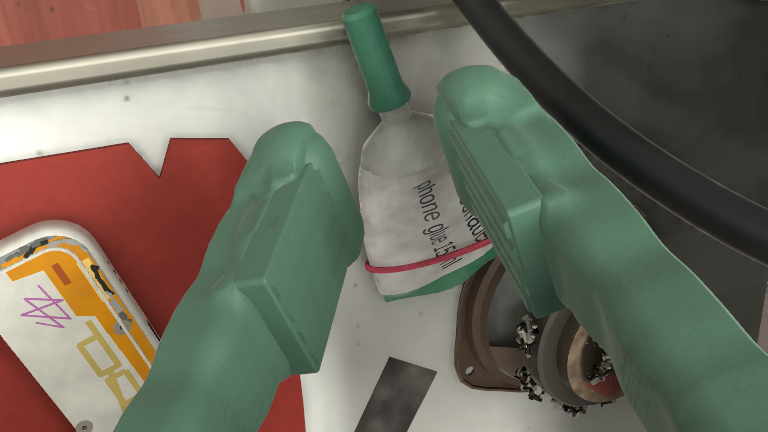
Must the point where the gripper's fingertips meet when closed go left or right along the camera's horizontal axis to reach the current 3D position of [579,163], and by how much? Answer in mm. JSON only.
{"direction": "right", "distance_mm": 26}

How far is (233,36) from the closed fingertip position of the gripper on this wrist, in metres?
0.048

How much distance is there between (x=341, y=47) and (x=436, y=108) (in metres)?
0.056

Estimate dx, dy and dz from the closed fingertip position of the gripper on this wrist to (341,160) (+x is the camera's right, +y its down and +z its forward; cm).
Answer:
(-1.3, -0.4, 4.5)

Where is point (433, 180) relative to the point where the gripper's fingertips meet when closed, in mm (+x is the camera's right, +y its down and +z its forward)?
(10, 2, 39)

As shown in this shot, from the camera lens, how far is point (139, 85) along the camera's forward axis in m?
0.155

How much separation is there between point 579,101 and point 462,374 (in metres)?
0.120

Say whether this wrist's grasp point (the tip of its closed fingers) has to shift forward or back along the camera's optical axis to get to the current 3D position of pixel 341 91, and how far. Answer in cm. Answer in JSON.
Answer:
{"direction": "forward", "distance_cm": 3.9}

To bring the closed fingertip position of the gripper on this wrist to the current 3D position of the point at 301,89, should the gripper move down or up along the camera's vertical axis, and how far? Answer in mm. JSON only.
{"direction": "up", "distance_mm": 20}

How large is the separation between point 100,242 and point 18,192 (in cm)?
2.0

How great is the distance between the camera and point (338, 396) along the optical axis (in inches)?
8.15

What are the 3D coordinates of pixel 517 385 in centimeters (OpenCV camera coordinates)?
(4.3, 5.5, 23.0)

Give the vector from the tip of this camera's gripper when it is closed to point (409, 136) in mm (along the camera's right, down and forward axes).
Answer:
(4, -8, 31)

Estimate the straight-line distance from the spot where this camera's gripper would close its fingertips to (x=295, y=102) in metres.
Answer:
0.046

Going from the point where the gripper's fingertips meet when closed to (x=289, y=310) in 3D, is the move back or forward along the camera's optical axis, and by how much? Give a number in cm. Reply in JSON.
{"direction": "back", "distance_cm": 3.0}

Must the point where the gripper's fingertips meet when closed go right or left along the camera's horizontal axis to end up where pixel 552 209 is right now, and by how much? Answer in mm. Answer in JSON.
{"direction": "right", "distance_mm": 20}

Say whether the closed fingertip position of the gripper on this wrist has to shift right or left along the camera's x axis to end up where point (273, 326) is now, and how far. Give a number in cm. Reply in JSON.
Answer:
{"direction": "left", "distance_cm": 1.9}

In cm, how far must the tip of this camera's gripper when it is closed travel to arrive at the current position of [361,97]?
4.7

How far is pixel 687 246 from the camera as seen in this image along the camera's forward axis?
0.246 metres

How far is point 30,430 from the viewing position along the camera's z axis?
17.1 centimetres
